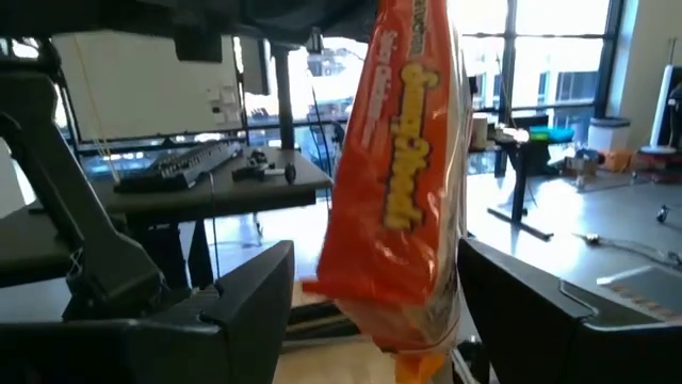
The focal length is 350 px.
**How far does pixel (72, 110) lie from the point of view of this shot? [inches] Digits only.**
97.1

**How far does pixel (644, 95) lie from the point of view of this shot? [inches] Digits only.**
172.0

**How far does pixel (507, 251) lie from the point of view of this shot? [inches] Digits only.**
102.3

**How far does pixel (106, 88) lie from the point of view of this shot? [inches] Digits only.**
97.4

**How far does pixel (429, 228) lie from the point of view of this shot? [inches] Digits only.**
3.5

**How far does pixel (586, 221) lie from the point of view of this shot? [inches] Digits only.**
118.6

